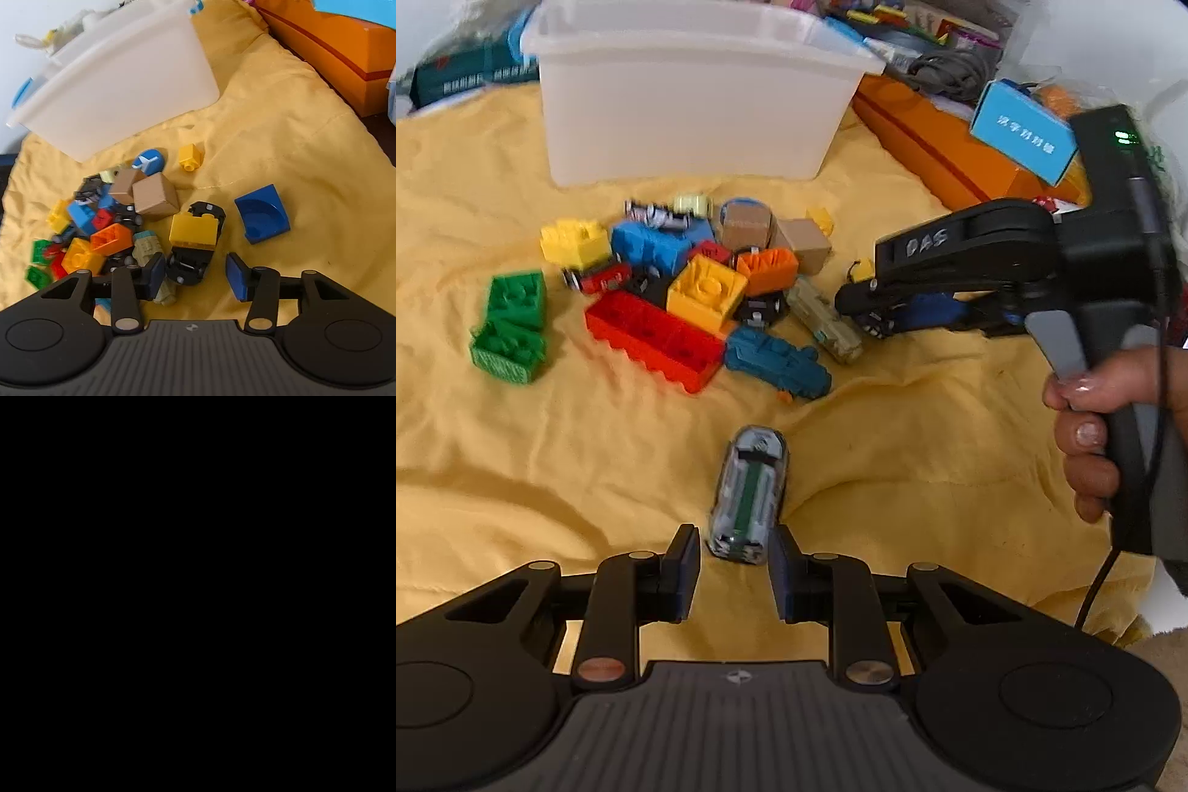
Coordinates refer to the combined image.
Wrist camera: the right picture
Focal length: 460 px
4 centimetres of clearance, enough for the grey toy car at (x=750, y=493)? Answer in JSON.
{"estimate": true}
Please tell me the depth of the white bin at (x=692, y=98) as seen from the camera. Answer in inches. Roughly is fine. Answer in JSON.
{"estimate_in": 10}
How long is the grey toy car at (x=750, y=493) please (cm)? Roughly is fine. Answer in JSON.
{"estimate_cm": 6}
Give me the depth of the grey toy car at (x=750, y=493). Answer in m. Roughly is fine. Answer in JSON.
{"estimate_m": 0.19}
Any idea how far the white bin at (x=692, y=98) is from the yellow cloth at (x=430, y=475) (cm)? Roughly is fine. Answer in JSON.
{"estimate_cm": 29}
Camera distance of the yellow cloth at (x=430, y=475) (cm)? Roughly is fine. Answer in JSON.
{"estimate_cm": 17}
